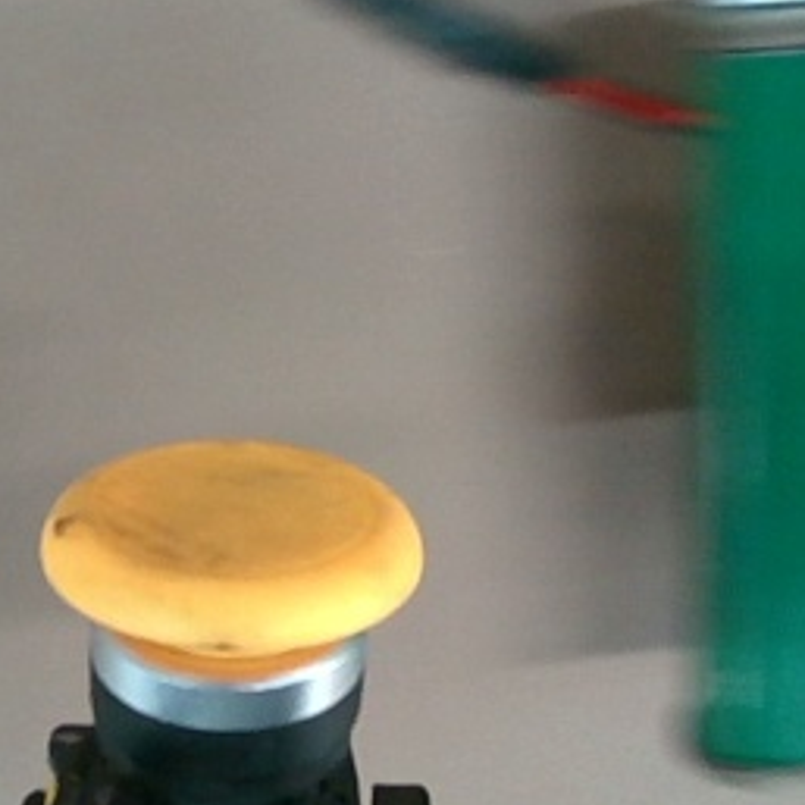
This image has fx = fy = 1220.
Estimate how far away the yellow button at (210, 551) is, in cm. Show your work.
Actual size ~ 4.0 cm
Opposite edges: (42, 551), (421, 551)
Size in the image = 421 - 42 = 379 px
Distance from the camera = focal length * actual size / size in the image = 1220 * 4.0 / 379 = 12.9 cm
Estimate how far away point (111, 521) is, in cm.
12.9
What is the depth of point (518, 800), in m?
0.347
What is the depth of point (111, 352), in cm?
27.9
